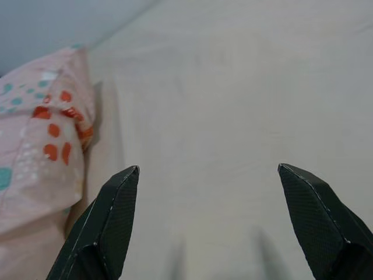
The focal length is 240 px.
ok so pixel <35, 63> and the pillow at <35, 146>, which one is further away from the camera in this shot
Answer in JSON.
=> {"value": "pixel <35, 63>"}
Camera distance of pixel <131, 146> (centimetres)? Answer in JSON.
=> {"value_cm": 33.7}
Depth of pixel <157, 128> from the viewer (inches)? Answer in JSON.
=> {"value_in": 13.3}
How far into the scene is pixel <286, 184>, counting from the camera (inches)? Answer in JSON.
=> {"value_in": 4.1}
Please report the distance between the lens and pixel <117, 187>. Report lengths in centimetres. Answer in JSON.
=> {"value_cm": 8.5}
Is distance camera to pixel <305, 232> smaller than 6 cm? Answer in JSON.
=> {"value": false}
